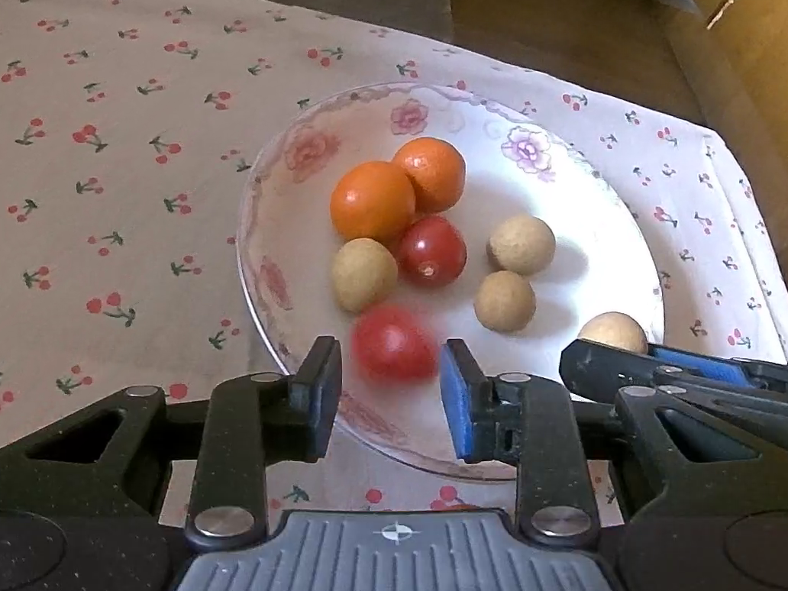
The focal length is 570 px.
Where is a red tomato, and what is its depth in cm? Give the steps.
Position in the image: (392, 342)
Edge pixels: (394, 304), (394, 385)
Size in pixels = 385 − 304 = 81 px
True size ≈ 3.1 cm
Distance = focal length × true size ÷ size in pixels = 570 × 3.1 ÷ 81 = 21.8 cm
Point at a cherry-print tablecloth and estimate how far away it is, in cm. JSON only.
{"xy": [16, 194], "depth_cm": 20.6}
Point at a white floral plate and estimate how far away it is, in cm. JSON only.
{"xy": [587, 194], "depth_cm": 27.8}
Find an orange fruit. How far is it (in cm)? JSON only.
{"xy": [373, 202], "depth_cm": 22.6}
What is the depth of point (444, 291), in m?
0.244
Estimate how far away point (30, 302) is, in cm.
18.4
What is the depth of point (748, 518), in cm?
5.4
